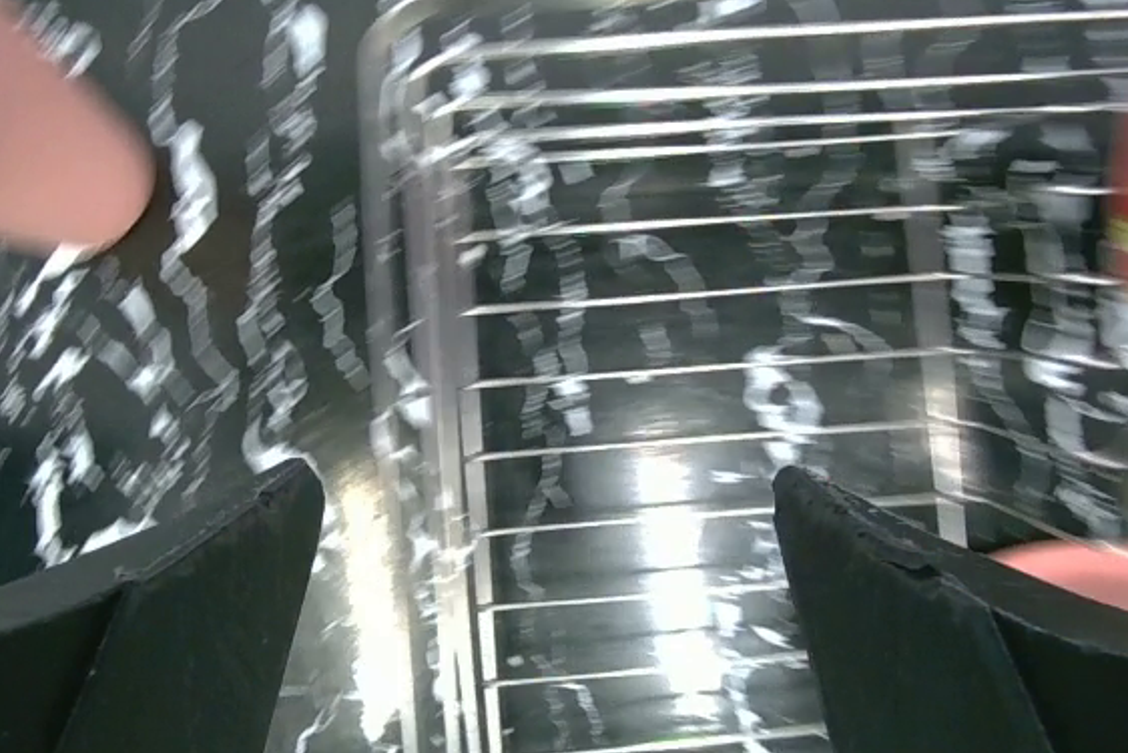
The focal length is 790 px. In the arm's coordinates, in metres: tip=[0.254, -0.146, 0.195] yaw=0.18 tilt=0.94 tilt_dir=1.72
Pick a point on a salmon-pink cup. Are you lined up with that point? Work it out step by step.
Salmon-pink cup: at (29, 163)
Spot straight below the gripper: (535, 464)
Offset right in the image ≈ -0.168 m
Offset up in the image ≈ 0.098 m
Image right, in the arm's axes = (cos(yaw), sin(yaw)) = (cos(0.18), sin(0.18)) = (0.984, 0.179)
Image up, in the arm's axes = (-sin(yaw), cos(yaw)) = (-0.179, 0.984)
Move = offset right * image right + offset up * image up = -0.168 * (0.984, 0.179) + 0.098 * (-0.179, 0.984) = (-0.183, 0.066) m
Target = tip + move = (0.254, -0.146) + (-0.183, 0.066) = (0.071, -0.080) m
Length of the move = sqrt((-0.183)^2 + 0.066^2) = 0.195 m
Lined up (within 0.02 m)? 0.195 >= 0.02, so no
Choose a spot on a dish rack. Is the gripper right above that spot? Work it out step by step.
Dish rack: at (707, 229)
Spot straight below the gripper: (535, 464)
Offset right in the image ≈ 0.075 m
Offset up in the image ≈ 0.104 m
Image right, in the arm's axes = (cos(yaw), sin(yaw)) = (cos(0.18), sin(0.18)) = (0.984, 0.179)
Image up, in the arm's axes = (-sin(yaw), cos(yaw)) = (-0.179, 0.984)
Move = offset right * image right + offset up * image up = 0.075 * (0.984, 0.179) + 0.104 * (-0.179, 0.984) = (0.055, 0.116) m
Target = tip + move = (0.254, -0.146) + (0.055, 0.116) = (0.309, -0.030) m
Length of the move = sqrt(0.055^2 + 0.116^2) = 0.128 m
Lined up (within 0.02 m)? 0.128 >= 0.02, so no
